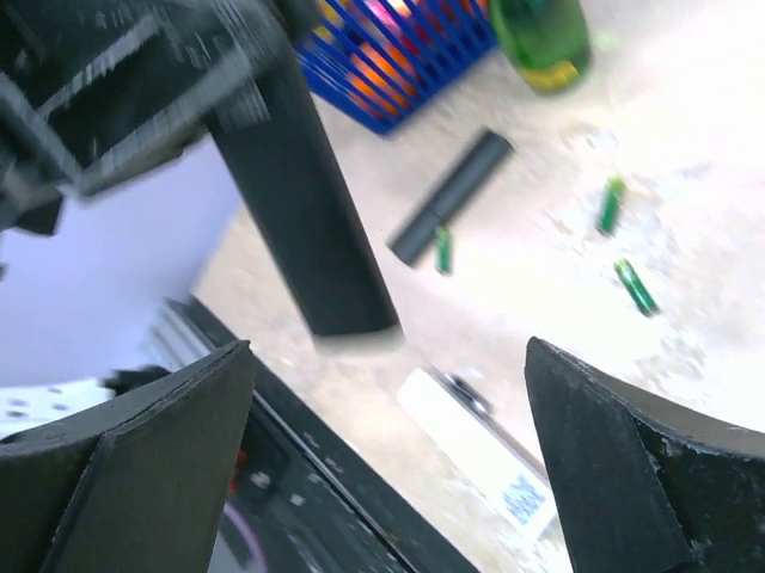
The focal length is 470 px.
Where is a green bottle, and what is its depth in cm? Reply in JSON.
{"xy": [543, 35], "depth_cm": 36.8}
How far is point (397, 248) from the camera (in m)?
0.468
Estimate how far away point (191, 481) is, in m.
0.103
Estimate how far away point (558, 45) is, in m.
0.376
